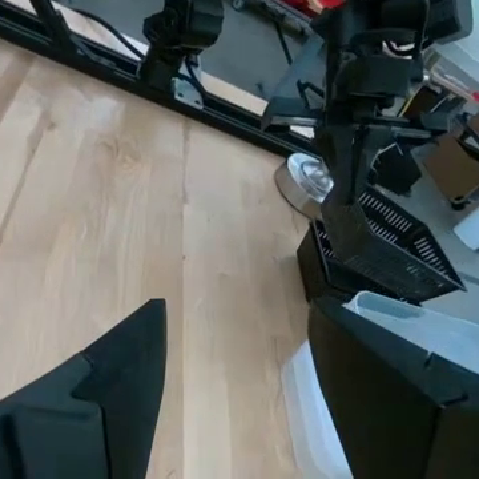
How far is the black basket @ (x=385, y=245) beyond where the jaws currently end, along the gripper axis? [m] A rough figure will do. I'd say 0.29m.
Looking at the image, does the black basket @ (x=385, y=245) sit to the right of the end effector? yes
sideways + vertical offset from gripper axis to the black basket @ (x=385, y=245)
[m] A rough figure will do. It's 0.17m right and 0.09m down.
